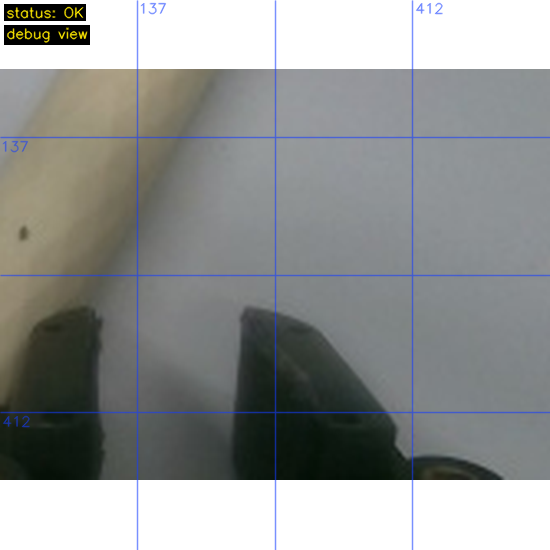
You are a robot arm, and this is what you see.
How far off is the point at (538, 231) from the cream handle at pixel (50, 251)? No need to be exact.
94 mm.

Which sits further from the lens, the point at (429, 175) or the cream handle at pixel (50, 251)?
The point at (429, 175).

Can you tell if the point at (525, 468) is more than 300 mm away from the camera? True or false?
False.

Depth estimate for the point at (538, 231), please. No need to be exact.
148 mm.

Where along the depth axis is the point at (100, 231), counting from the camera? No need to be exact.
103 mm.

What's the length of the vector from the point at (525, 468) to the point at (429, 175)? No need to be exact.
56 mm.

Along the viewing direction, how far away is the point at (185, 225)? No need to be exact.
129 mm.

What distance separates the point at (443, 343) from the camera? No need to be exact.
133 mm.

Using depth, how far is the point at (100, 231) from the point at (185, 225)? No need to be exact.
28 mm.

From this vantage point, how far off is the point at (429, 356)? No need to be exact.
131 mm.

